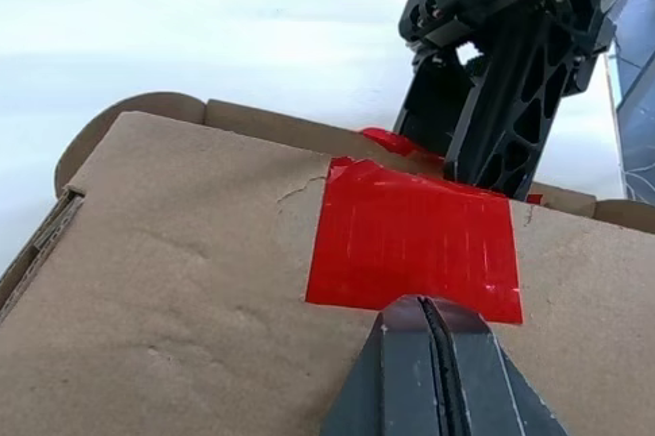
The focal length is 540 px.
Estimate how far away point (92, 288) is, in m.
0.10
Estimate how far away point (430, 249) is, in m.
0.12
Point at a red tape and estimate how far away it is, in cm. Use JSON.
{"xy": [412, 240], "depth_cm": 12.5}
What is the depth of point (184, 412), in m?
0.09
